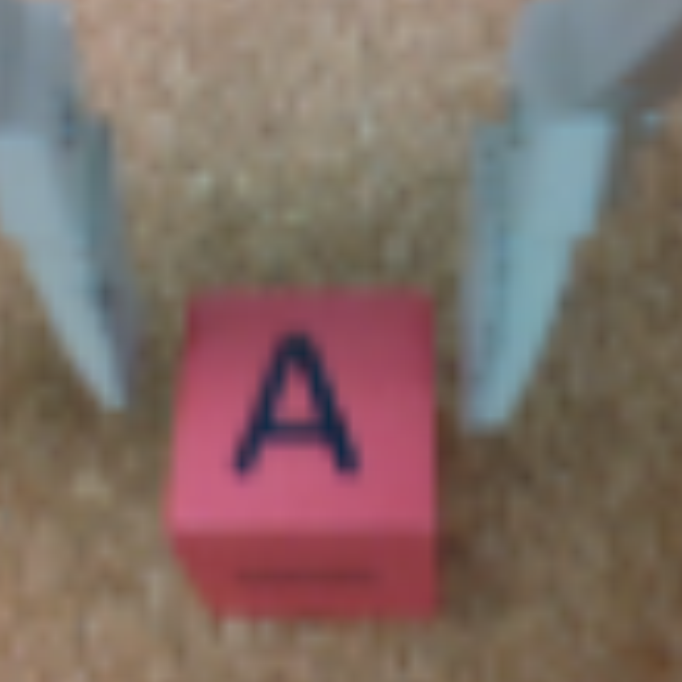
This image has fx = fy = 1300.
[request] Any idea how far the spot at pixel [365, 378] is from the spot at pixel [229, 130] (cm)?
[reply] 8.3 centimeters
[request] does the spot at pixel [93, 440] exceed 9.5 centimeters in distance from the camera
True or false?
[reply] true
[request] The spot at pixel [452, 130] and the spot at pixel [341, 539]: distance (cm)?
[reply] 9.6 centimeters
